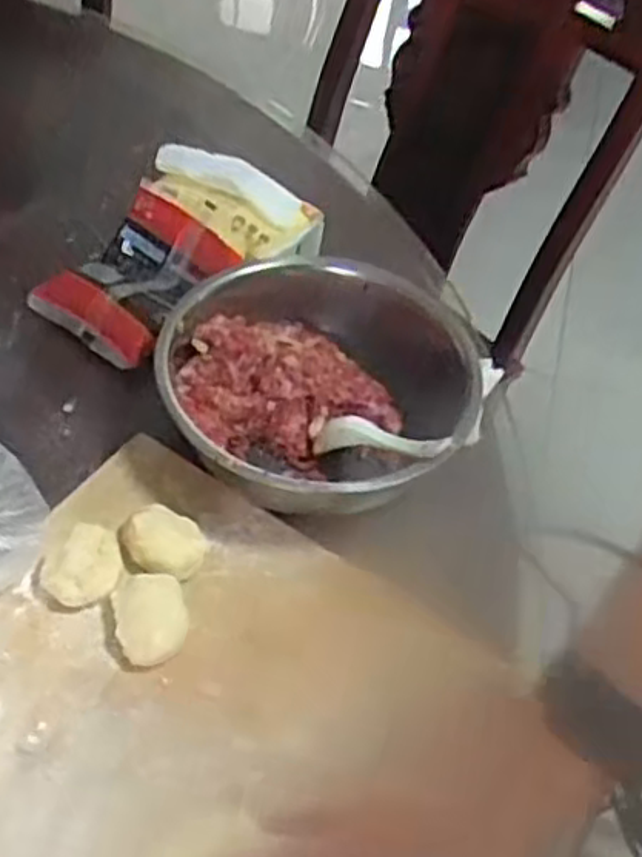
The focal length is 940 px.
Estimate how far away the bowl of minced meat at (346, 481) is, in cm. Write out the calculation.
Edges: (155, 385), (482, 385)
Real size ≈ 24.1 cm
Size in pixels = 482 − 155 = 327 px
Depth = focal length × real size ÷ size in pixels = 940 × 24.1 ÷ 327 = 69.3 cm
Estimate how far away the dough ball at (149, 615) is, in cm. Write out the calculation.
Edges: (149, 573), (149, 668)
Real size ≈ 5.9 cm
Size in pixels = 668 − 573 = 95 px
Depth = focal length × real size ÷ size in pixels = 940 × 5.9 ÷ 95 = 58.4 cm
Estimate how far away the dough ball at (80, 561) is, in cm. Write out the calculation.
Edges: (79, 522), (79, 610)
Real size ≈ 5.5 cm
Size in pixels = 610 − 522 = 88 px
Depth = focal length × real size ÷ size in pixels = 940 × 5.5 ÷ 88 = 58.8 cm
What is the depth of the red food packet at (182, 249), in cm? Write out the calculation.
Edges: (264, 172), (98, 356)
Real size ≈ 20.3 cm
Size in pixels = √((264 − 98)² + (356 − 172)²) = 248 px
Depth = focal length × real size ÷ size in pixels = 940 × 20.3 ÷ 248 = 76.9 cm
